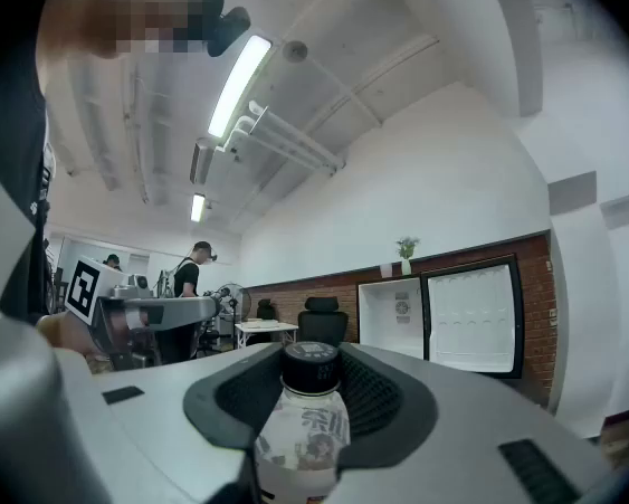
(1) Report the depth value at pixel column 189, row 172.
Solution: 2.79 metres
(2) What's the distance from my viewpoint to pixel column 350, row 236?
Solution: 1.85 metres
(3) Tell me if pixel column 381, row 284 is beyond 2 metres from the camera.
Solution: no
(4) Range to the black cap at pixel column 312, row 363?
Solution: 0.09 metres
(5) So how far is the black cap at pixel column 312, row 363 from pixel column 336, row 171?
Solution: 2.48 metres
